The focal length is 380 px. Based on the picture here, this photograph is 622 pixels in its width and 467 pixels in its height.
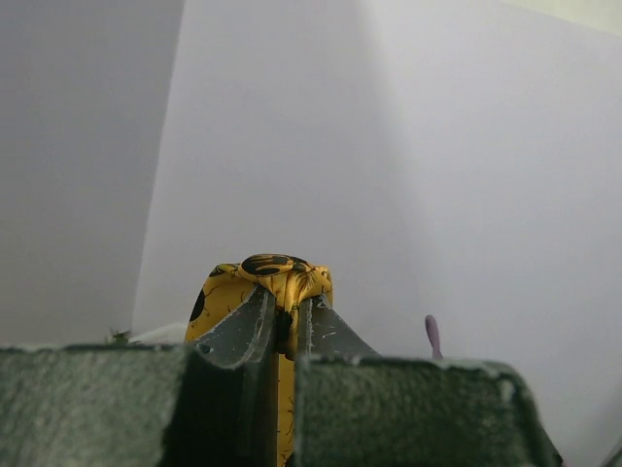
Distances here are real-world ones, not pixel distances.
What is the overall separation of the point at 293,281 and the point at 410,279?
0.585 m

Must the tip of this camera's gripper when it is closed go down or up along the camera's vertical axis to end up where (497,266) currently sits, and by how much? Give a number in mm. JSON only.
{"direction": "down", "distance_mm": 32}

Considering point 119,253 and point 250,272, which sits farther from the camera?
point 119,253

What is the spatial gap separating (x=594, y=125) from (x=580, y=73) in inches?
2.94

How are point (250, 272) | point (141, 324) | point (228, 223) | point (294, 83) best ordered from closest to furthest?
point (250, 272), point (294, 83), point (228, 223), point (141, 324)

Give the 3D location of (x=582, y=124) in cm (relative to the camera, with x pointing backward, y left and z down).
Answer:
(-54.1, -39.3, -16.1)

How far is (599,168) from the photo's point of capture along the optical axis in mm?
547

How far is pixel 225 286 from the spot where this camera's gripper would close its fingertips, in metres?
0.026

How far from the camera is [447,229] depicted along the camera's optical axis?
2.087ft

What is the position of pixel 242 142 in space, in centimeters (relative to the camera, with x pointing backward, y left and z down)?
(-71.2, 12.6, -17.5)

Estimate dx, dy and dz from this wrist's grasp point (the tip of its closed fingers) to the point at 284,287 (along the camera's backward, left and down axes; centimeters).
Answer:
(2.7, 0.2, -0.1)

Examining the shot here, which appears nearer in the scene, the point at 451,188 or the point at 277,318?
the point at 277,318

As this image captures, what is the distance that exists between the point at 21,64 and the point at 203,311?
542 millimetres

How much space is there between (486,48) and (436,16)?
8.8 cm

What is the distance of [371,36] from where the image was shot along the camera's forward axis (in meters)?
0.599

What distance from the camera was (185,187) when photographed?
30.64 inches

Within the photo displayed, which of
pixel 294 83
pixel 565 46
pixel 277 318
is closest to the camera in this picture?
pixel 277 318

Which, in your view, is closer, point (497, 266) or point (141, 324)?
point (497, 266)

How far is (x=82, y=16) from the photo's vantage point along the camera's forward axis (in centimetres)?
52.8

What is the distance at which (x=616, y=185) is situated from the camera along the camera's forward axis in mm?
545

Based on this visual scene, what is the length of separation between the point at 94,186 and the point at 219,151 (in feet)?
0.753

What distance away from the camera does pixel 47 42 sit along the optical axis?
19.88 inches

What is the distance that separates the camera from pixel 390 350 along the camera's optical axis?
28.55 inches

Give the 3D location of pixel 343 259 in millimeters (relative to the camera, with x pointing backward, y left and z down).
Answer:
(-709, -63, 43)

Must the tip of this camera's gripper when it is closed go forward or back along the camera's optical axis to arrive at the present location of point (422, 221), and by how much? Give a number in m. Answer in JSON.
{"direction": "forward", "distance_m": 0.497}

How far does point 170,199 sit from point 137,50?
0.289 m

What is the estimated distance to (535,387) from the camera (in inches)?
25.81
